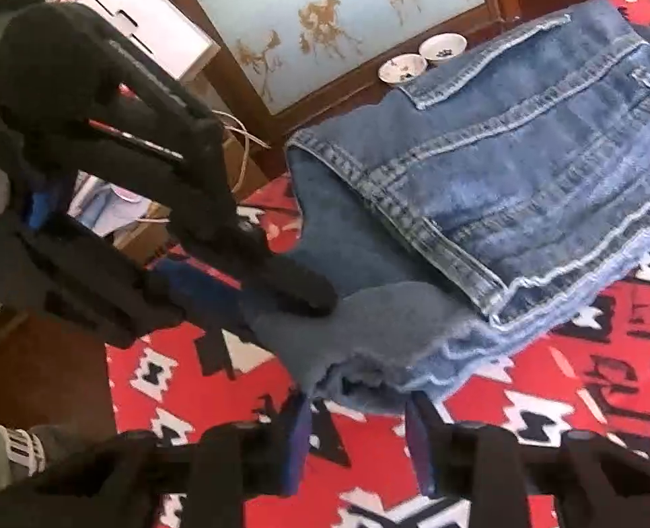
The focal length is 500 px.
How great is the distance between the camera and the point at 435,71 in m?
0.29

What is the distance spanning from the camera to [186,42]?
0.88 metres

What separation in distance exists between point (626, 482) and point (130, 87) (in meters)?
0.16

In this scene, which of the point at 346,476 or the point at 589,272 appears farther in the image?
the point at 346,476

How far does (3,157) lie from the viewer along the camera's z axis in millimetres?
134

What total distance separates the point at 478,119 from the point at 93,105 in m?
0.19

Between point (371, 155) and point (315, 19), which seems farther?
point (315, 19)

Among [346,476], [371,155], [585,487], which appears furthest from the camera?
[371,155]

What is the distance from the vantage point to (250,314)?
167 millimetres

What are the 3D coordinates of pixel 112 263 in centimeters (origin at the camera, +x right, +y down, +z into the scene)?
(-7.8, -0.1, 17.1)

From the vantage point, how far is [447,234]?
21.4 centimetres

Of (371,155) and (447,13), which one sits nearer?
(371,155)

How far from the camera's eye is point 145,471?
7.7 cm

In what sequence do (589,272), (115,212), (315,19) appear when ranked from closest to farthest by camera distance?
1. (589,272)
2. (115,212)
3. (315,19)

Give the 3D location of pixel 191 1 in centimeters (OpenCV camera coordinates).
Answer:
(-30.5, -58.6, 97.8)

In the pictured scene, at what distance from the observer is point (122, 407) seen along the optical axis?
0.933ft

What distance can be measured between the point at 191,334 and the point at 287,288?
0.15m

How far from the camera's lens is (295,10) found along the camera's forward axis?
1.10 metres

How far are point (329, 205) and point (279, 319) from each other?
11.9 centimetres

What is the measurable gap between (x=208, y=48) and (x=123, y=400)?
0.81 metres

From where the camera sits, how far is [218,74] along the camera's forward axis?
1126 mm

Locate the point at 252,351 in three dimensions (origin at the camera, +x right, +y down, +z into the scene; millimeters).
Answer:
(-40, 47, 268)

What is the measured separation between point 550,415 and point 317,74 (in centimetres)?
119.8
